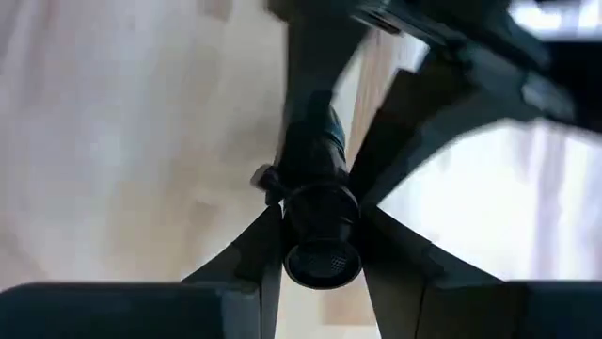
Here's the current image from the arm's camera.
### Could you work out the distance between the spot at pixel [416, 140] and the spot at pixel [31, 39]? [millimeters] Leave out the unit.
184

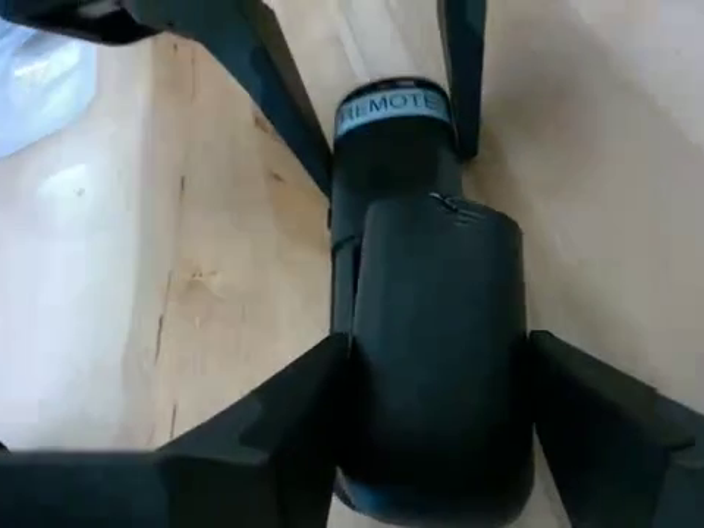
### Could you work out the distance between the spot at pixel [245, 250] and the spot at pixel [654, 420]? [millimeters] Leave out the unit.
138

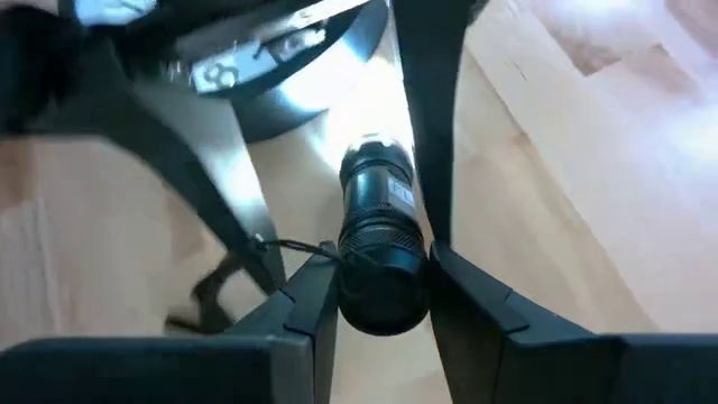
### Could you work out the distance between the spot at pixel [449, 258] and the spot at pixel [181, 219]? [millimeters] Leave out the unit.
172

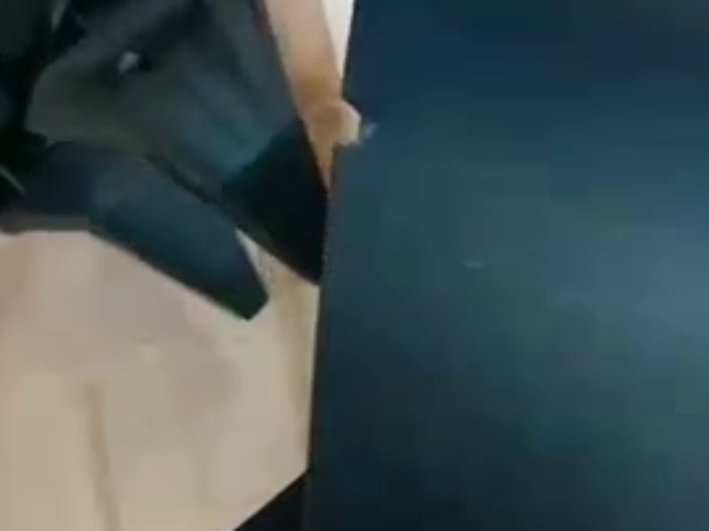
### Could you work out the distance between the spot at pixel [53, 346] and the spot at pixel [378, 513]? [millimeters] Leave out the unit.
300

